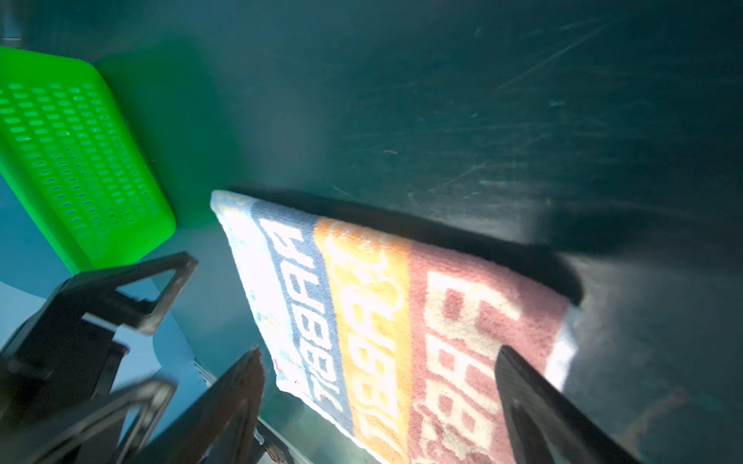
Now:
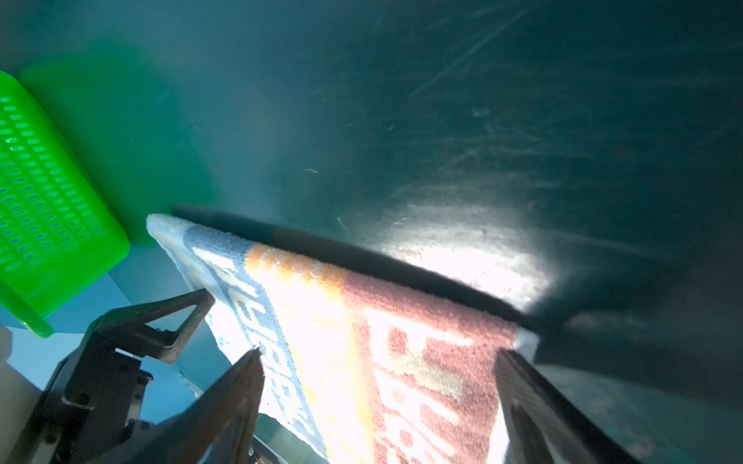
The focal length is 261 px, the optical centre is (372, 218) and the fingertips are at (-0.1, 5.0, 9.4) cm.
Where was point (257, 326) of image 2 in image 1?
[305, 299]
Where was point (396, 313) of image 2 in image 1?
[459, 275]
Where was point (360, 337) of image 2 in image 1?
[415, 303]
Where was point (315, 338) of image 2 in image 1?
[370, 305]
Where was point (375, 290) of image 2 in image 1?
[440, 254]
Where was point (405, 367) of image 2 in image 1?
[456, 333]
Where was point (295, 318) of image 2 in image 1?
[349, 287]
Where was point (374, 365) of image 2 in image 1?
[427, 330]
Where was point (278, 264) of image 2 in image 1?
[347, 233]
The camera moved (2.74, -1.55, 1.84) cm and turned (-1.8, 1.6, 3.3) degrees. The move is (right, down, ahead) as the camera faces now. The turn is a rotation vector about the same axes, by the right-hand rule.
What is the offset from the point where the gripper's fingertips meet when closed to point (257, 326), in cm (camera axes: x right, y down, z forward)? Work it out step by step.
In image 1: (305, 299)
Lens distortion: small
Corrected for the turn = (305, 299) rotated by (1.8, -1.6, -3.3) degrees = (302, 295)
Parallax in x = 302 - 257 = 45 px
Pixels from centre = 302 - 372 = -70 px
Depth = (focal length · move right - pixels from centre · move ahead) / parallax = (261 · 2.74 - (-70) · 1.84) / 45 = (715.14 - (-128.8)) / 45 = 843.94 / 45 = 18.8 cm
Right of the camera ≈ -8.3 cm
Down from the camera ≈ 7.3 cm
Offset = (right, down, depth) - fingertips = (-8.3, 7.3, 18.8) - (-0.1, 5.0, 9.4) = (-8.2, 2.3, 9.4) cm
Is that point where the fingertips would close? no
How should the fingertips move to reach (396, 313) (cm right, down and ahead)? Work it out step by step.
In image 1: (459, 275)
Lens distortion: small
Corrected for the turn = (459, 275) rotated by (1.8, -1.6, -3.3) degrees = (453, 261)
Parallax in x = 453 - 396 = 57 px
Pixels from centre = 453 - 372 = 81 px
Depth = (focal length · move right - pixels from centre · move ahead) / parallax = (261 · 2.74 - 81 · 1.84) / 57 = (715.14 - 149.04) / 57 = 566.1 / 57 = 9.9 cm
Right of the camera ≈ 0.9 cm
Down from the camera ≈ 3.4 cm
Offset = (right, down, depth) - fingertips = (0.9, 3.4, 9.9) - (-0.1, 5.0, 9.4) = (1.0, -1.6, 0.5) cm
Is that point where the fingertips would close? maybe
